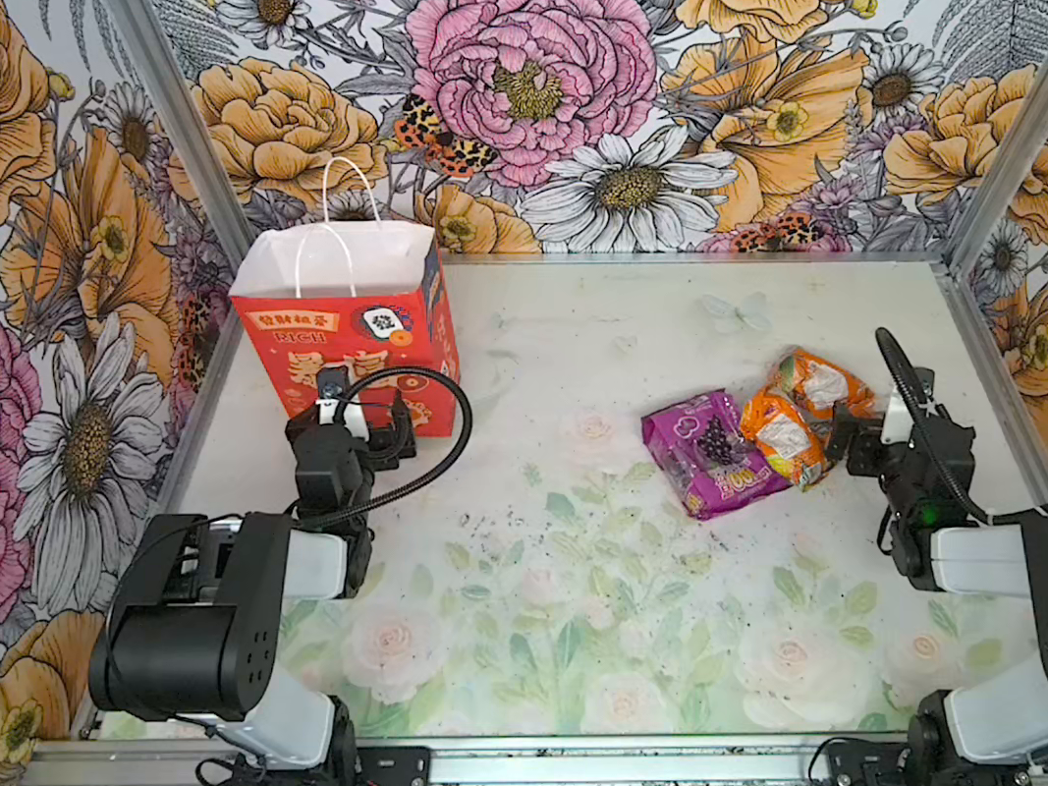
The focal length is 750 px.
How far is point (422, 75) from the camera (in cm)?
102.3
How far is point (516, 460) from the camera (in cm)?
100.5
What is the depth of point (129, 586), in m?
0.483
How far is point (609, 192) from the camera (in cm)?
117.9
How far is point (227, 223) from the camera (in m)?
1.191
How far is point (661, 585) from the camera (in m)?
0.893
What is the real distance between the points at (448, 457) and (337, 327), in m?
0.222
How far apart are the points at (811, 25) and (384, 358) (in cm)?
69.1
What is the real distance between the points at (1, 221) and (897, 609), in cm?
105.2
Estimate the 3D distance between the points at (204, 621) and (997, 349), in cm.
115.8
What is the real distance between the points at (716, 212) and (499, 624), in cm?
71.1
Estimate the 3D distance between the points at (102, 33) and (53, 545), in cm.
59.6
